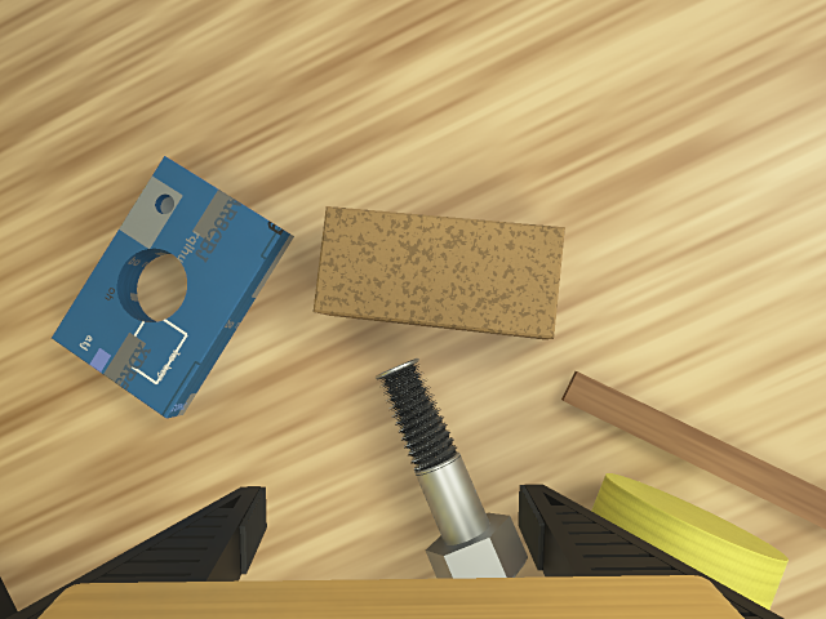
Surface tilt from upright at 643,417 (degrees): 90
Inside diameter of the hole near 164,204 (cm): 0.7
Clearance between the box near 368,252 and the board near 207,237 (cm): 1.7
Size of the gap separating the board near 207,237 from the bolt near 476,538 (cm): 5.3
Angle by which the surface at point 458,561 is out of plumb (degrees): 90
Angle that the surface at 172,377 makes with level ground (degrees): 0
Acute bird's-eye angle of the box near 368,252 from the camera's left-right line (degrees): 7
